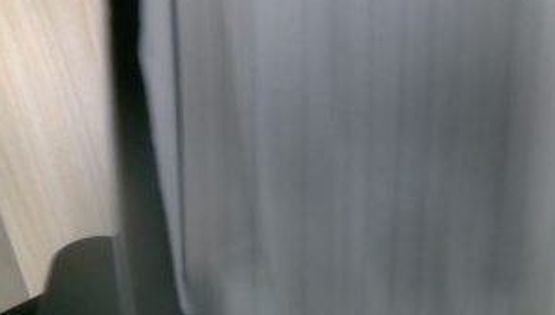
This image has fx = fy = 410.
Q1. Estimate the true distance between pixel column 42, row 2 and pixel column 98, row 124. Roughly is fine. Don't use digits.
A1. seventy-three millimetres

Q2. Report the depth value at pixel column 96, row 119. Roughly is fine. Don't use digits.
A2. two hundred thirty-three millimetres

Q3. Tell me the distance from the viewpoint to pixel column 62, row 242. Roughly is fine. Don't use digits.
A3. two hundred forty-two millimetres

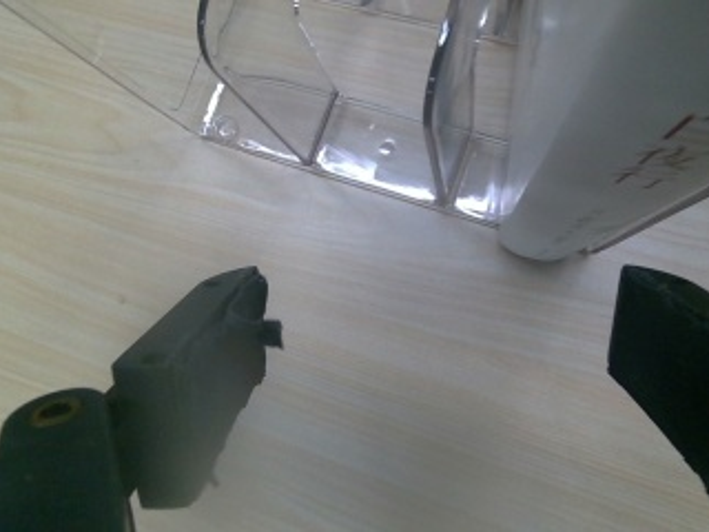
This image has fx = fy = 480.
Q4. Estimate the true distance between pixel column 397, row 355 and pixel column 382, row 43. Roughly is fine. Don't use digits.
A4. one hundred seventy-seven millimetres

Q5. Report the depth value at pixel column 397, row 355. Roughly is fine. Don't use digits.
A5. two hundred fifty-five millimetres

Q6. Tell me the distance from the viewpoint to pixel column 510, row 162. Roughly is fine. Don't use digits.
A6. two hundred forty-eight millimetres

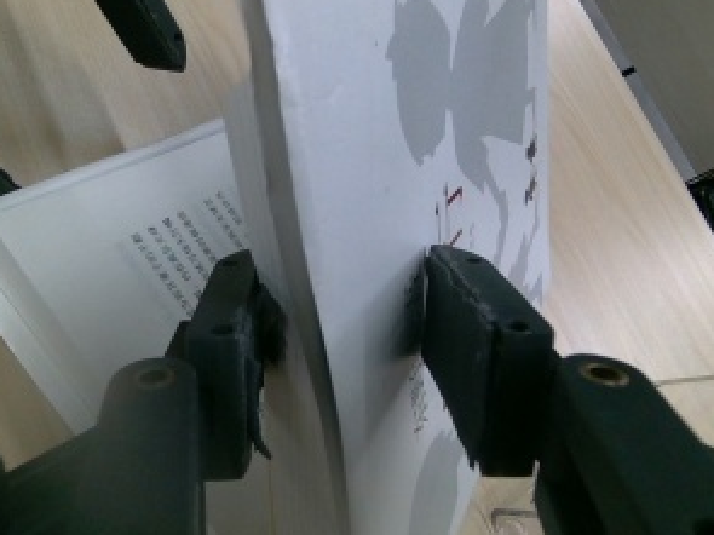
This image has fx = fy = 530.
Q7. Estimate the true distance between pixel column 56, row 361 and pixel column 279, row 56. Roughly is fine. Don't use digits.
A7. eighty-three millimetres

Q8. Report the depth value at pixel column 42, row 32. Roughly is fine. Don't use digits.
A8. two hundred eight millimetres

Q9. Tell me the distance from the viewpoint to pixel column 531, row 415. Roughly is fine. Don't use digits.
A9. seventy-nine millimetres

